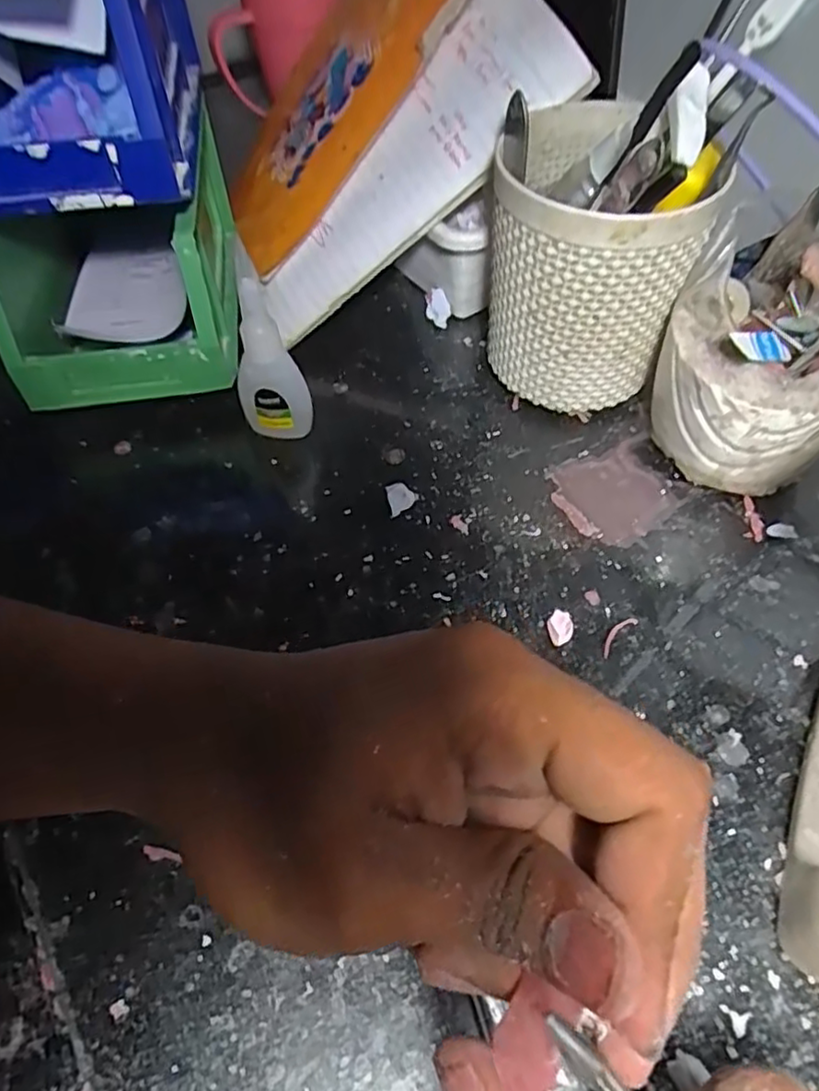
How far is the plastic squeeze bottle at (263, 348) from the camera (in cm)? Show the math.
Edge pixels: (234, 240), (310, 431)
Physical size ≈ 9.7 cm
Size in pixels = √((310 - 234)² + (431 - 240)²) = 206 px
Focal length ≈ 660 px
Depth = focal length · physical size / size in pixels = 660 · 9.7 / 206 = 31.1 cm
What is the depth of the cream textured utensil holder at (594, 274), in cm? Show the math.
Edge pixels: (583, 101), (583, 418)
Physical size ≈ 15.3 cm
Size in pixels = 418 - 101 = 317 px
Depth = focal length · physical size / size in pixels = 660 · 15.3 / 317 = 31.9 cm
